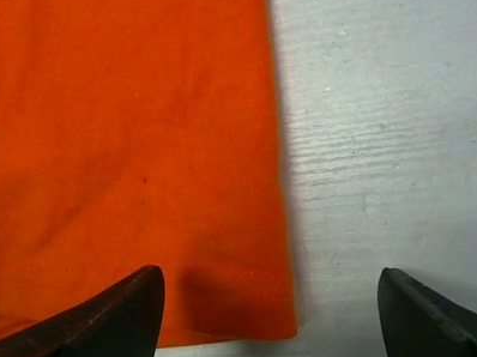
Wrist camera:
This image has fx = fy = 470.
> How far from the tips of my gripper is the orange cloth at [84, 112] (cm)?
9.7 centimeters
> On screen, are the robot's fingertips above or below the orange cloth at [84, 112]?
below
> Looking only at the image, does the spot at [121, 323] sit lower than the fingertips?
yes
